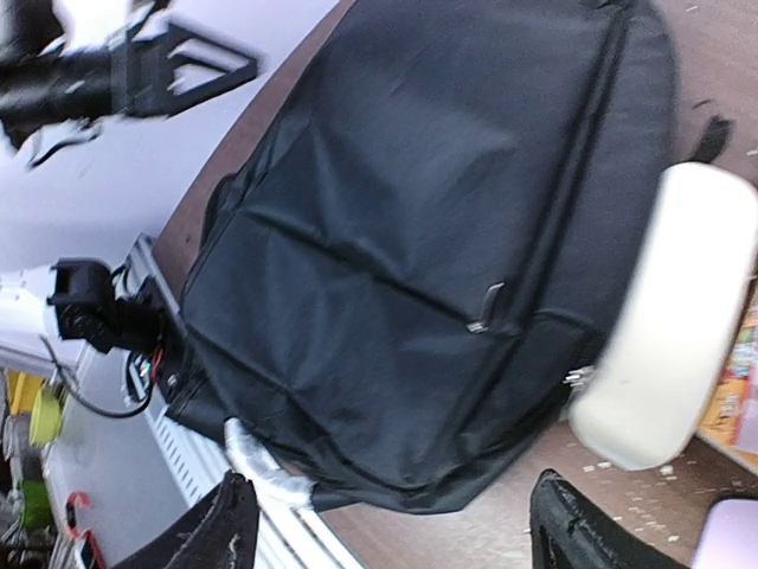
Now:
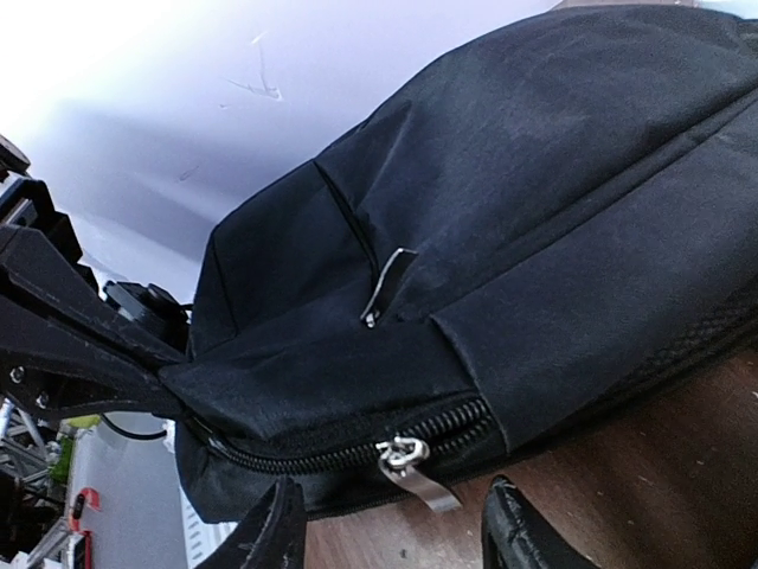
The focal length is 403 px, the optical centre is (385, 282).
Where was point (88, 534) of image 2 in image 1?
[89, 533]
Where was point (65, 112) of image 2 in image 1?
out of view
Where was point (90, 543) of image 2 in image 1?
[94, 541]
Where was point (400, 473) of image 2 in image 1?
moved
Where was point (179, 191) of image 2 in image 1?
[81, 188]
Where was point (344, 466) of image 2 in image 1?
moved
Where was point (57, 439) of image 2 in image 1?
[15, 485]
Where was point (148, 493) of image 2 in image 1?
[131, 464]
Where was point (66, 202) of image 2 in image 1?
out of view
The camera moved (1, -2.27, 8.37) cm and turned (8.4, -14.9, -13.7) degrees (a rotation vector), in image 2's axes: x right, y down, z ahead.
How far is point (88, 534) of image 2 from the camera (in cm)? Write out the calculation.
In image 1: (89, 533)
Lens distortion: too large to triangulate
Depth by eye ≈ 39.9 cm
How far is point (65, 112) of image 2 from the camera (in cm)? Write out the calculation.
In image 1: out of view, so can't triangulate
Depth by eye ≈ 39.4 cm
